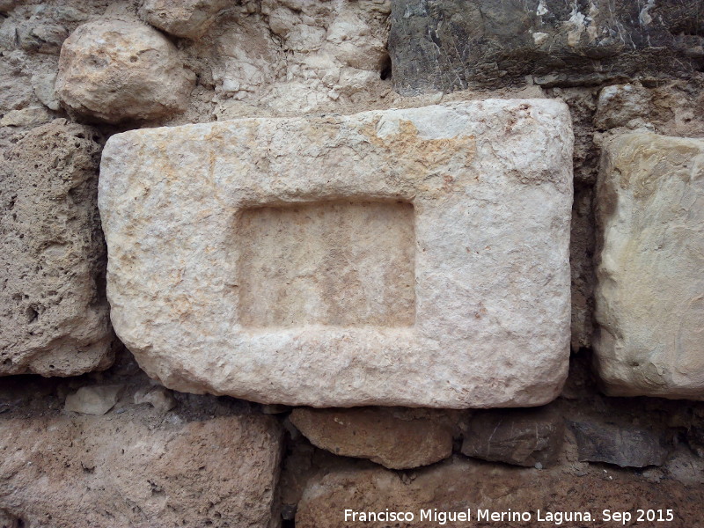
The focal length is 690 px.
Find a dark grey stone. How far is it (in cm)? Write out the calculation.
Position in the image: (619, 444)
Edge pixels: (575, 436), (667, 452)
Size in pixels = √((667 − 575)² + (452 − 436)²) = 93 px
Actual size ≈ 10.3 cm
Distance = focal length × actual size / size in pixels = 690 × 10.3 / 93 = 76.4 cm
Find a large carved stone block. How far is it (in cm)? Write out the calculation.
Position in the image: (348, 254)
Edge pixels: (109, 254), (567, 254)
Size in pixels = 567 − 109 = 458 px
Actual size ≈ 47.7 cm
Distance = focal length × actual size / size in pixels = 690 × 47.7 / 458 = 71.9 cm
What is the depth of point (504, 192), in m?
0.672
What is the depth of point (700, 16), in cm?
69.5
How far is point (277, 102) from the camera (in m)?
0.797
